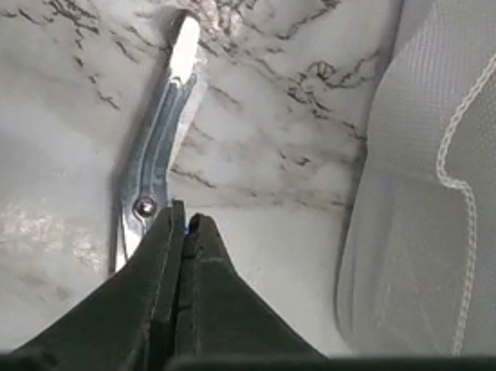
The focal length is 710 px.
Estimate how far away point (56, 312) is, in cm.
20.1
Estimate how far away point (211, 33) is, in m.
0.201
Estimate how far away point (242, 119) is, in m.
0.212
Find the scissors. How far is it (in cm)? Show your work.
Position in the image: (183, 83)
Edge pixels: (135, 136), (178, 150)
Apparent size = √((178 - 135)² + (150 - 136)²) = 45 px
Physical size ≈ 1.3 cm
Distance = focal length × physical size / apparent size = 710 × 1.3 / 45 = 20.5 cm
